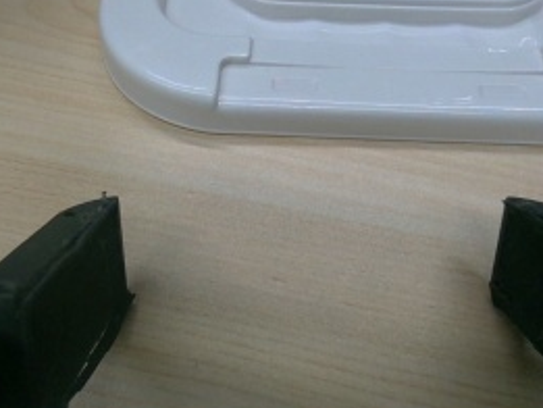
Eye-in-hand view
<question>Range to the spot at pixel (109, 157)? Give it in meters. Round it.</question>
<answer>0.12 m</answer>
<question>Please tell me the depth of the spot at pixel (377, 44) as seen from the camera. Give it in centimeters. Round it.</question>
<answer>13 cm</answer>
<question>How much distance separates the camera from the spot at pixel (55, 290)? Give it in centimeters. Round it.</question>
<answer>6 cm</answer>
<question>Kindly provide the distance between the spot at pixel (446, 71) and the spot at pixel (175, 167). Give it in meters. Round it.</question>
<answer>0.07 m</answer>
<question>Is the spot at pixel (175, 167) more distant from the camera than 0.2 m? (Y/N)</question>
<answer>N</answer>
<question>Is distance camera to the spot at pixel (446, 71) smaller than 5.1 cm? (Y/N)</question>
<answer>N</answer>
